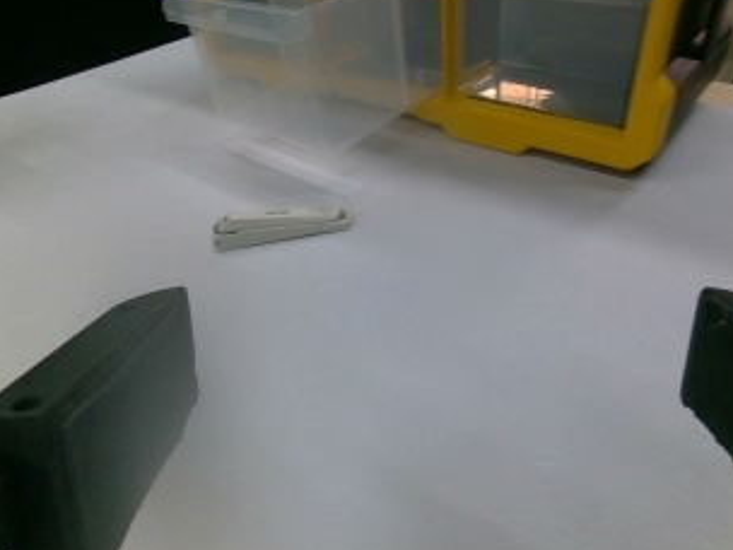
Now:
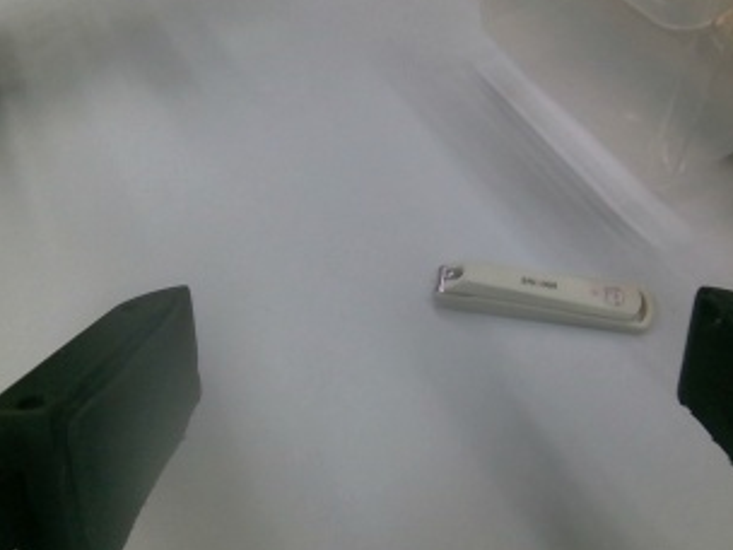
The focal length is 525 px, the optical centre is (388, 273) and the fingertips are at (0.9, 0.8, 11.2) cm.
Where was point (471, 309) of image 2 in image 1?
[241, 246]
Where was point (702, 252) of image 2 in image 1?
[376, 193]
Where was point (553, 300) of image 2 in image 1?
[287, 218]
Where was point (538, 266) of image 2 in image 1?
[275, 208]
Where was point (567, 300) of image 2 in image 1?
[296, 216]
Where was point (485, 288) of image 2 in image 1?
[243, 221]
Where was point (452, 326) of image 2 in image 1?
[229, 255]
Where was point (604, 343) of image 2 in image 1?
[327, 238]
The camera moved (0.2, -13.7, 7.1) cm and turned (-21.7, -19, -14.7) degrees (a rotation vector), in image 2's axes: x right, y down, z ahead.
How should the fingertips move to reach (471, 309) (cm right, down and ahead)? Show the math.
Same point in image 1: (241, 246)
Lens distortion: small
Corrected for the turn = (241, 246) rotated by (21.7, 19, 14.7) degrees = (453, 20)
Parallax in y = 20 − 309 = -289 px
Pixels from centre = 20 − 273 = -253 px
Depth = (focal length × move down − pixels from centre × move ahead) / parallax = (525 × (-13.7) − (-253) × 7.1) / (-289) = (-7192.5 − (-1796.3)) / (-289) = -5396.2 / (-289) = 18.7 cm
Right of the camera = (x − centre x) × depth / focal length = (471 − 388) × 18.7 / 525 = 3.0 cm
Down from the camera = (y − centre y) × depth / focal length = (309 − 273) × 18.7 / 525 = 1.3 cm
From the fingertips = (right, down, depth) − fingertips = (3.0, 1.3, 18.7) − (0.9, 0.8, 11.2) = (2.1, 0.5, 7.5) cm
Between the fingers? no
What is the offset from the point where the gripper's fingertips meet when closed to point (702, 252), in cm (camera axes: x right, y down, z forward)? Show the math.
Same point in image 1: (376, 193)
Lens distortion: small
Corrected for the turn = (376, 193) rotated by (21.7, 19, 14.7) degrees = (623, -22)
Parallax in y = -22 − 252 = -274 px
Pixels from centre = -22 − 273 = -295 px
Depth = (focal length × move down − pixels from centre × move ahead) / parallax = (525 × (-13.7) − (-295) × 7.1) / (-274) = (-7192.5 − (-2094.5)) / (-274) = -5098 / (-274) = 18.6 cm
Right of the camera = (x − centre x) × depth / focal length = (702 − 388) × 18.6 / 525 = 11.1 cm
Down from the camera = (y − centre y) × depth / focal length = (252 − 273) × 18.6 / 525 = -0.7 cm
From the fingertips = (right, down, depth) − fingertips = (11.1, -0.7, 18.6) − (0.9, 0.8, 11.2) = (10.2, -1.5, 7.4) cm
Between the fingers? no
